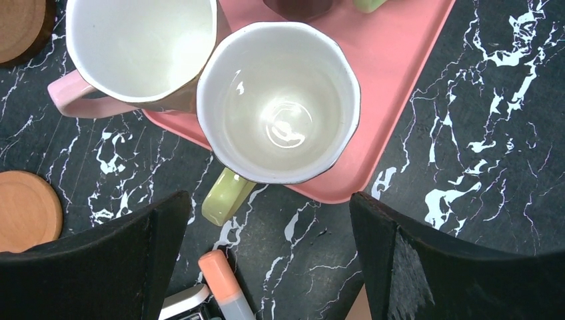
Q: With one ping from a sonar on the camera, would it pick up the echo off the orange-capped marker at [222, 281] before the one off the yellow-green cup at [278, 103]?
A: no
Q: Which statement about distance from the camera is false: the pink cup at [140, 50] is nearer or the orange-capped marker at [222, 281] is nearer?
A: the orange-capped marker is nearer
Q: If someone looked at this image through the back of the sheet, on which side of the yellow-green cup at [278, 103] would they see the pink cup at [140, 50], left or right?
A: right
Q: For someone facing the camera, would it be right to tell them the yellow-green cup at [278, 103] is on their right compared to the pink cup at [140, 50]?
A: no
